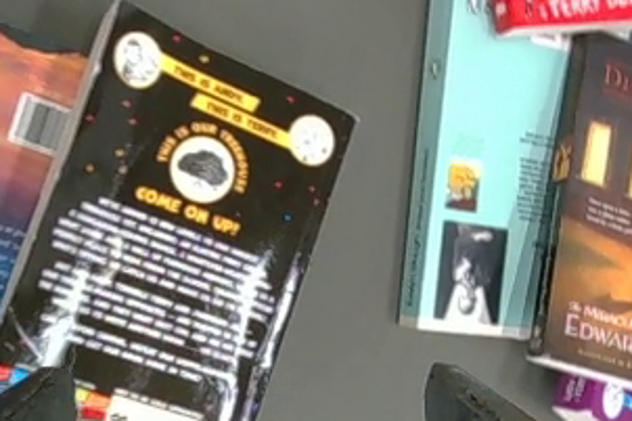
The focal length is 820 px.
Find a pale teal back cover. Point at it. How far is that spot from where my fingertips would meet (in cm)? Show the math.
Where the fingertips would meet: at (248, 386), depth ≈ 14.9 cm
Pale teal back cover: at (499, 86), depth ≈ 46.3 cm
Forward = object depth - fingertip depth = 46.3 - 14.9 = 31.4 cm
Right of the fingertips ≈ 14.4 cm
Down from the fingertips ≈ -12.9 cm
Straight-line distance = sqrt(forward^2 + right^2 + down^2) = sqrt(31.4^2 + 14.4^2 + (-12.9)^2) = 36.9 cm
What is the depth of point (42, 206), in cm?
34.8
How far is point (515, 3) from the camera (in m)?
0.438
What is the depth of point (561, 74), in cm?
47.6
